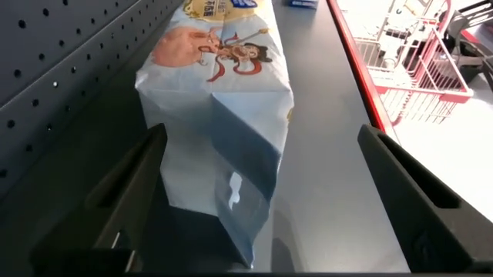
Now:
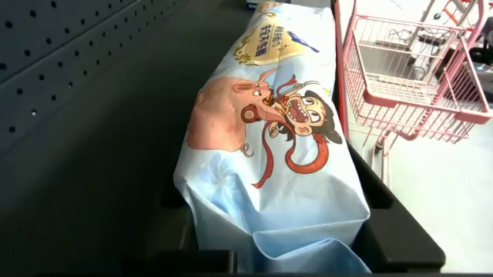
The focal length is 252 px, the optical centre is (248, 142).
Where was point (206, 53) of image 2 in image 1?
hidden
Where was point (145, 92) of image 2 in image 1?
hidden
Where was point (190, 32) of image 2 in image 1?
hidden
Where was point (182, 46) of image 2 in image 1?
hidden
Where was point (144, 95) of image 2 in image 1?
hidden
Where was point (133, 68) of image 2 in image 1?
hidden
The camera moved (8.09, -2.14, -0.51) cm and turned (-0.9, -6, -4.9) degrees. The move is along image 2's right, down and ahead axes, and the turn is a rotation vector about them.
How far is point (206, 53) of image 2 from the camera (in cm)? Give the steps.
In image 1: hidden, so can't triangulate
Depth ≈ 38.8 cm
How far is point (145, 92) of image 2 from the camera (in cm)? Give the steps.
In image 1: hidden, so can't triangulate
Depth ≈ 30.8 cm
